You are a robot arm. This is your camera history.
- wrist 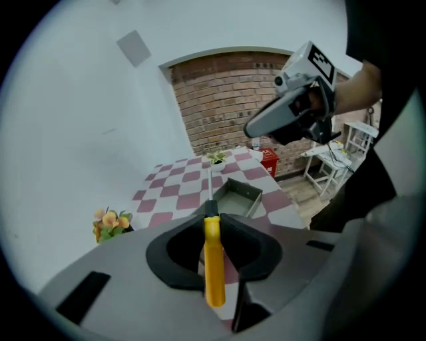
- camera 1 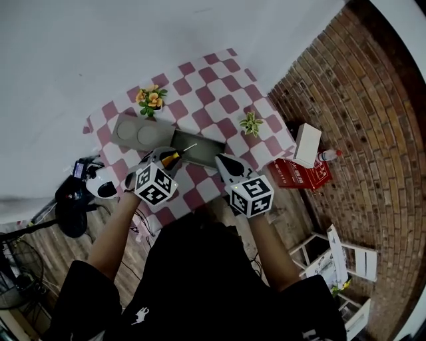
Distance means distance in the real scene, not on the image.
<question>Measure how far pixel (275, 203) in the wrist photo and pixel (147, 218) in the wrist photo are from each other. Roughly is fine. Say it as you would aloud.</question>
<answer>Sixteen inches.</answer>
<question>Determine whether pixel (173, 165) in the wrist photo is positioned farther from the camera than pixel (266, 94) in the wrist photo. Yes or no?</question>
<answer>No.</answer>
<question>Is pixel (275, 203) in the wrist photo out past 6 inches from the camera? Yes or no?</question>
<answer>Yes.</answer>
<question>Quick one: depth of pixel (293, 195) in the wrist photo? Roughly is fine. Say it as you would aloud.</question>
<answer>Forty-two inches.</answer>
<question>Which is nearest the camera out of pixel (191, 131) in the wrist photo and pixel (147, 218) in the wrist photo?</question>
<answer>Pixel (147, 218) in the wrist photo.</answer>
